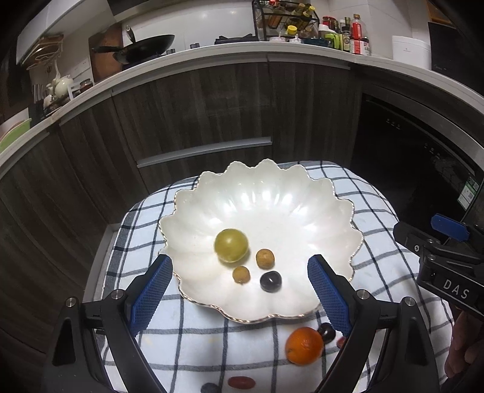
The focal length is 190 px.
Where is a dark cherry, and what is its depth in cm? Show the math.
Position in the image: (271, 280)
Endpoints: (259, 281), (281, 281)
Apparent size = 281 - 259 = 22 px
Actual size ≈ 2.7 cm
Depth = focal length × actual size / apparent size = 190 × 2.7 / 22 = 23.3 cm
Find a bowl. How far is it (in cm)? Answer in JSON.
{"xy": [289, 213], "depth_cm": 31.9}
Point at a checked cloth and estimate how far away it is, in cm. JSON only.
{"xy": [190, 345], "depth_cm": 17.7}
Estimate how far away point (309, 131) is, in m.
0.687
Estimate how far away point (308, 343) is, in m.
0.139
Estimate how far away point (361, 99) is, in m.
0.545
